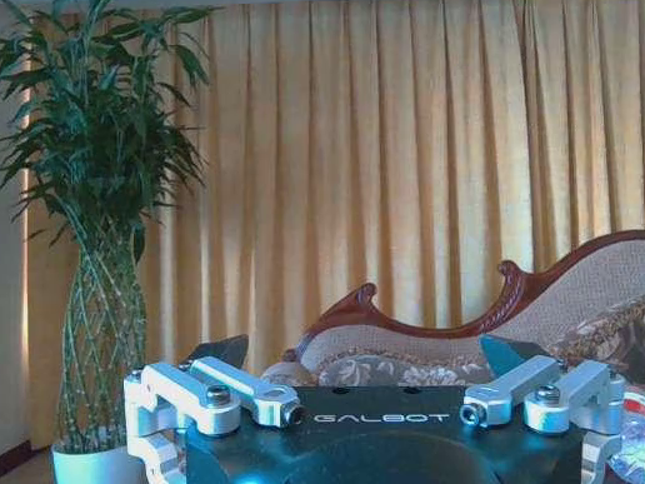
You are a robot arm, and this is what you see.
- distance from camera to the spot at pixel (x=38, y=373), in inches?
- Its depth is about 103.6 inches.
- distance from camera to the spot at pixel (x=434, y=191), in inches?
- Its depth is about 97.3 inches.
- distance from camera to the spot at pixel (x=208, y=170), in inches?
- Its depth is about 102.0 inches.
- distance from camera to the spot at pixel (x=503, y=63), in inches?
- Its depth is about 96.3 inches.
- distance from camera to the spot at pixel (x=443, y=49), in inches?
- Its depth is about 98.0 inches.
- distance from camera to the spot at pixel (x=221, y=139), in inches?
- Its depth is about 102.0 inches.
